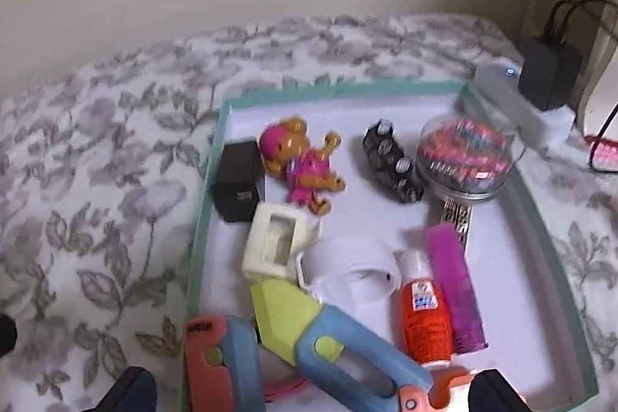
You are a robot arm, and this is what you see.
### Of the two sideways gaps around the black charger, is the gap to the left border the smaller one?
no

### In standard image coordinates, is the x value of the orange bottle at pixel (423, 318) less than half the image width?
no

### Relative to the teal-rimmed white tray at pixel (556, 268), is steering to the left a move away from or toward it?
away from

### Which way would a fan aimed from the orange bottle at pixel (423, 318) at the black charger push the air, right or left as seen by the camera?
right

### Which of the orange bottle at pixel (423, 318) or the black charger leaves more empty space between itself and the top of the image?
the orange bottle

